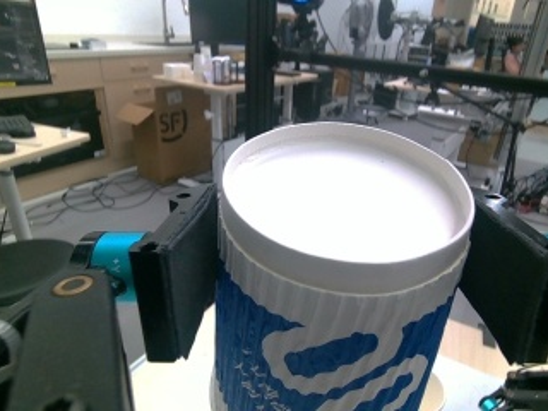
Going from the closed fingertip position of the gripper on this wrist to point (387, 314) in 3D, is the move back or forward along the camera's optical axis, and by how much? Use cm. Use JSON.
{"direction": "back", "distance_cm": 4.3}

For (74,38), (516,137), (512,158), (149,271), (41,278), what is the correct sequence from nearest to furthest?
(149,271)
(41,278)
(516,137)
(512,158)
(74,38)

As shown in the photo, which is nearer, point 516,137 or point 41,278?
point 41,278

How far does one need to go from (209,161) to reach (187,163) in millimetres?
194

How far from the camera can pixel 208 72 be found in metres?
2.142

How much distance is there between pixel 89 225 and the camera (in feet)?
6.989

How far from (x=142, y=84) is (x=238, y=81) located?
0.929m

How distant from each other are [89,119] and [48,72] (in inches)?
37.75

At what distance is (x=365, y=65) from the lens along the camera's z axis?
1113 mm

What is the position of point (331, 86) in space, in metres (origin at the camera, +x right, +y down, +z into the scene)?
(0.723, -1.481, 4.583)

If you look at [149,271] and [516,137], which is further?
[516,137]

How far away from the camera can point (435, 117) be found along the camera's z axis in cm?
144.6

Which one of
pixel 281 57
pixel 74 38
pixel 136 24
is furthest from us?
pixel 136 24

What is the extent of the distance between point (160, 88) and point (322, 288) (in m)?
2.512

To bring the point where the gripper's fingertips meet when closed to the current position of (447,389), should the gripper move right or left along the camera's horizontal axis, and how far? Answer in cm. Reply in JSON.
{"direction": "right", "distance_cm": 23.4}

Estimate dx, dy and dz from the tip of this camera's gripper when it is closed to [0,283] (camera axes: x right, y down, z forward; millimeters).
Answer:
(-737, 199, 917)

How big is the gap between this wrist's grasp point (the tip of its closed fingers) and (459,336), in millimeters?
633

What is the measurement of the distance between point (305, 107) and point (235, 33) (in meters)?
1.391

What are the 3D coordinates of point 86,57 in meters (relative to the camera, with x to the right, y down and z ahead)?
(-1.162, -0.924, 2.391)

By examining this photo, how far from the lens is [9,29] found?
57.96 inches

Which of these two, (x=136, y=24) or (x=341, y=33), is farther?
(x=341, y=33)

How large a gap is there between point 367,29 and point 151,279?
4.596 metres

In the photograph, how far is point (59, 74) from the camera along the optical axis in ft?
7.518

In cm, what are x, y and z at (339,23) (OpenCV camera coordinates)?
(72.5, -198.7, 399.2)

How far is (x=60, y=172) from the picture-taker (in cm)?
246.3

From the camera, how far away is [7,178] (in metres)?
1.624

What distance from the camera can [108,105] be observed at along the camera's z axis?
8.520 ft
